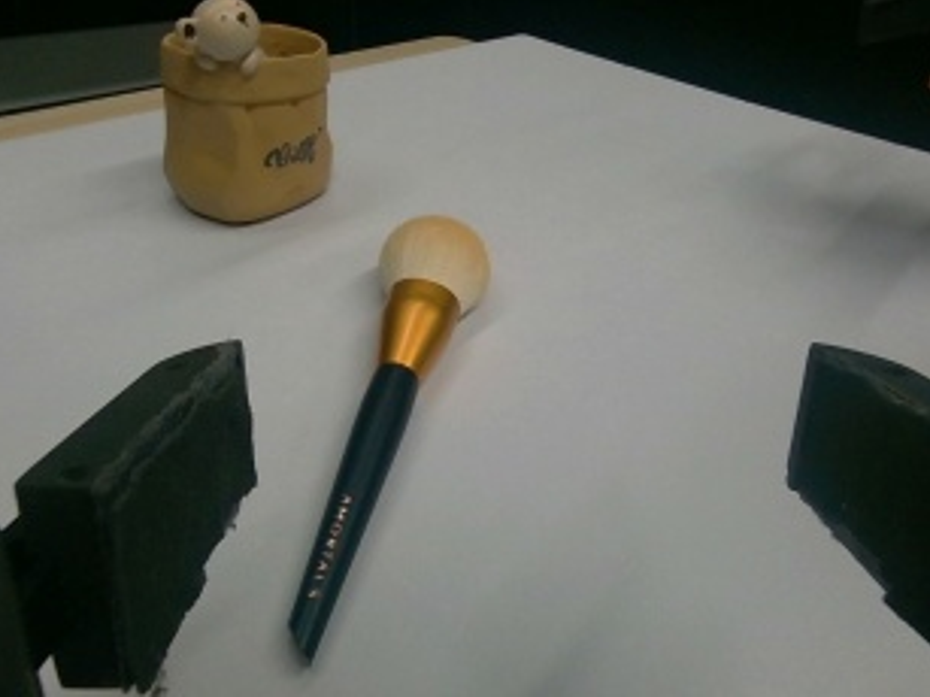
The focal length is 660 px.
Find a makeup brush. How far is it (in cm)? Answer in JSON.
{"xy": [434, 265], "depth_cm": 26.2}
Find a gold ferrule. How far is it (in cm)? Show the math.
Pixel: (422, 313)
Edges: (385, 314), (447, 338)
Apparent size = sqrt((447 - 385)**2 + (338 - 314)**2) = 66 px
True size ~ 2.5 cm
Distance from the camera = focal length * true size / apparent size = 660 * 2.5 / 66 = 25.0 cm
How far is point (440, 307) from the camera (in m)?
0.251
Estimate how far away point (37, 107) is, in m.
1.600
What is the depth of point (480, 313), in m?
0.290
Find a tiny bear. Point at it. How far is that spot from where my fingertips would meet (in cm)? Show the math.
Where the fingertips would meet: at (519, 377), depth ~ 11.4 cm
Tiny bear: at (219, 28), depth ~ 26.7 cm
Forward = object depth - fingertip depth = 26.7 - 11.4 = 15.3 cm
Right of the fingertips ~ -10.9 cm
Down from the fingertips ~ -13.2 cm
Total distance = sqrt(forward**2 + right**2 + down**2) = sqrt(15.3**2 + (-10.9)**2 + (-13.2)**2) = 23.0 cm
